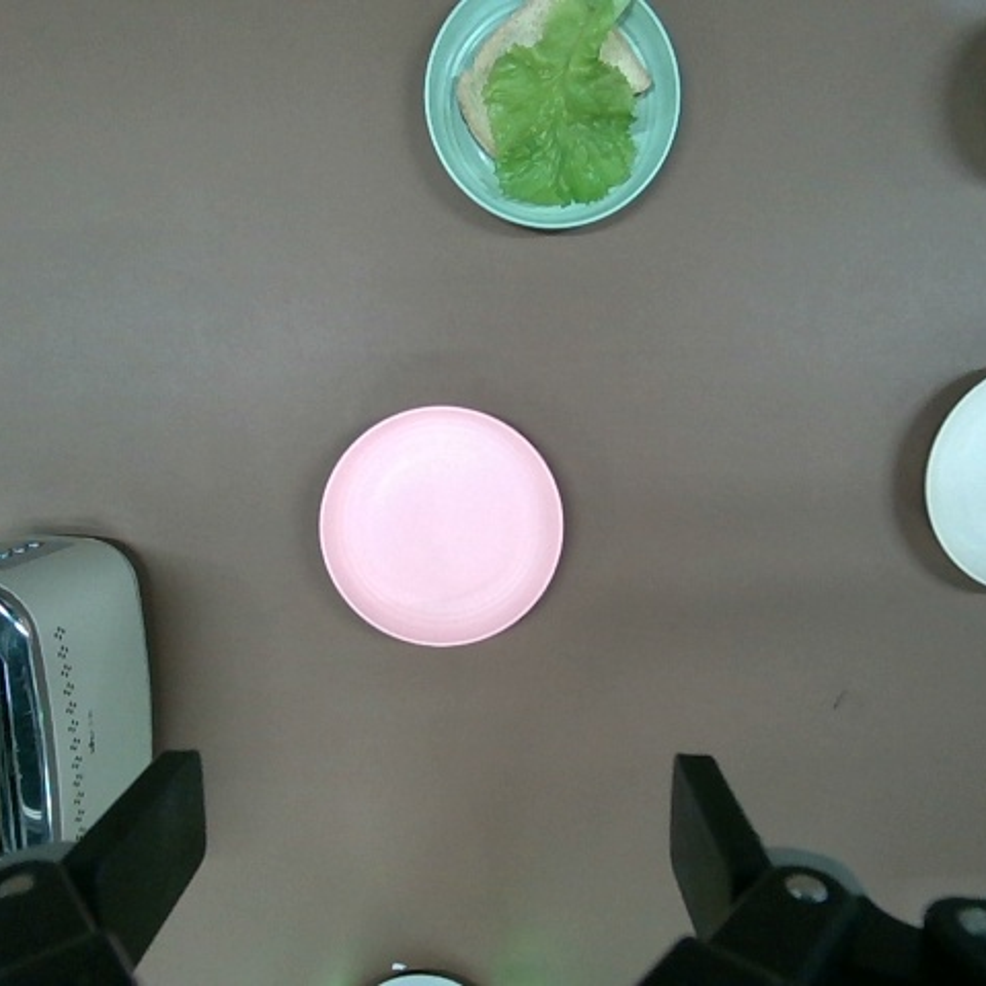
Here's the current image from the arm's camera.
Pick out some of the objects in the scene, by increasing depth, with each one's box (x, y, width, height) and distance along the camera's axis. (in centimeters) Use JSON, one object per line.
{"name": "bread slice", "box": [456, 0, 197, 158], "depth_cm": 61.2}
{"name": "green lettuce leaf", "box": [483, 0, 154, 205], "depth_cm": 61.4}
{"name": "turquoise plate", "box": [425, 0, 255, 230], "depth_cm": 63.0}
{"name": "pink plate", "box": [320, 407, 243, 240], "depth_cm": 67.2}

